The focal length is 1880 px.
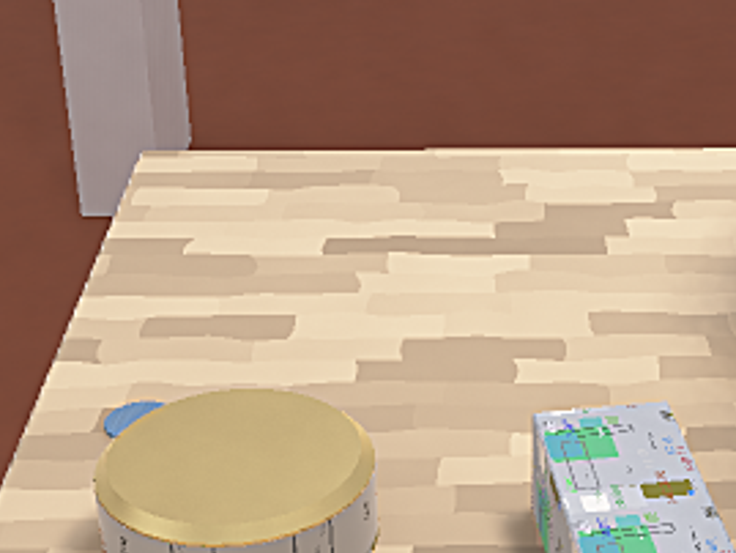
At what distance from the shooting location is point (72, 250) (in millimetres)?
2916

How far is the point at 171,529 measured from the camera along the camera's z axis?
0.549m

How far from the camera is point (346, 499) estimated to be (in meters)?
0.560

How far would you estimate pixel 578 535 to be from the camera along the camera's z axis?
52.9 cm

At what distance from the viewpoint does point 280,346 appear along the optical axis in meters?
0.711

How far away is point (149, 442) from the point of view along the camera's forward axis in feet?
1.932

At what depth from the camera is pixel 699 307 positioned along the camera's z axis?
724 mm
